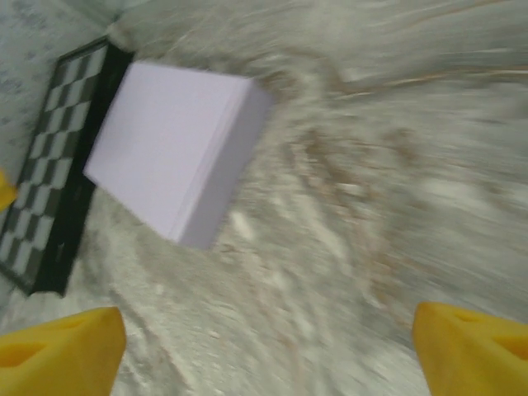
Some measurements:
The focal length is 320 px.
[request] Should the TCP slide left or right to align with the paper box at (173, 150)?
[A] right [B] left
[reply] [B] left
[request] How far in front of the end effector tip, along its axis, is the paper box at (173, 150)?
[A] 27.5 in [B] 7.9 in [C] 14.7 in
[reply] [B] 7.9 in
